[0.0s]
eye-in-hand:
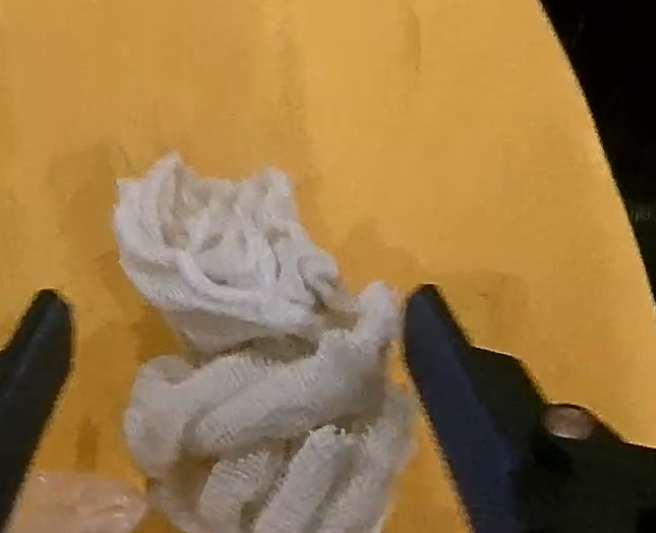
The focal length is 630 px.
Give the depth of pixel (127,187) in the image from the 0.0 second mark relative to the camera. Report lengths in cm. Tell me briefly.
Close to 11.2 cm.
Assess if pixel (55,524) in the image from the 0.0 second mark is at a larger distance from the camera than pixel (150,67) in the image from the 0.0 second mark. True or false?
false
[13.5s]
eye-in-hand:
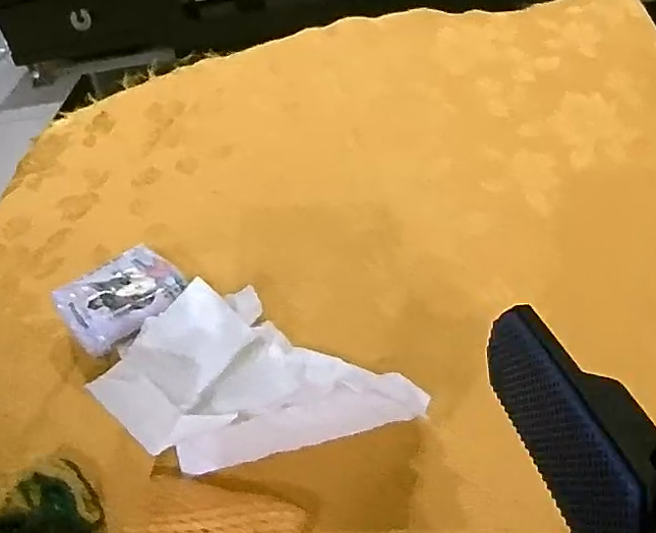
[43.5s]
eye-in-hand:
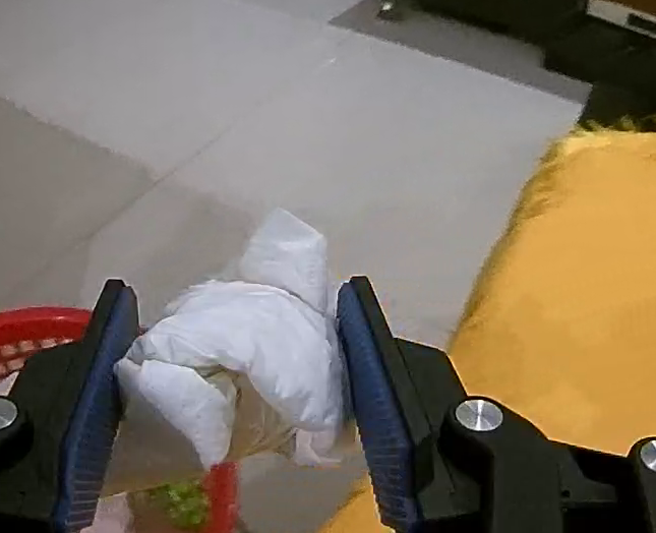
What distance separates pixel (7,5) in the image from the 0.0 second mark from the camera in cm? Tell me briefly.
Looks like 16.9 cm.
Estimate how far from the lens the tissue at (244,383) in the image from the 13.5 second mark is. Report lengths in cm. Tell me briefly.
Roughly 31.5 cm from the viewpoint.
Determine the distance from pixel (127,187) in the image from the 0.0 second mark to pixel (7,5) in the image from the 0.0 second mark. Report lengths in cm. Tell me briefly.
Estimated: 11.0 cm.
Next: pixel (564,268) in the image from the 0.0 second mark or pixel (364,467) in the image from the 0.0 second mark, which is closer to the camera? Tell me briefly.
That's pixel (364,467) in the image from the 0.0 second mark.
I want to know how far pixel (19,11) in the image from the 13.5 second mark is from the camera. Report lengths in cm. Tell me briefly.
127.8 cm from the camera.
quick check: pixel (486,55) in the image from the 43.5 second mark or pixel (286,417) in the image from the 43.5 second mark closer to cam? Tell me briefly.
The nearer one is pixel (286,417) in the image from the 43.5 second mark.
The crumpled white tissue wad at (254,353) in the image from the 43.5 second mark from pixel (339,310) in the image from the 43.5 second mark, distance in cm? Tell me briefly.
approx 2.2 cm
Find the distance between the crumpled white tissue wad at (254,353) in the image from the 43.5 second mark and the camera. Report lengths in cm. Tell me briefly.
Estimated at 10.2 cm.
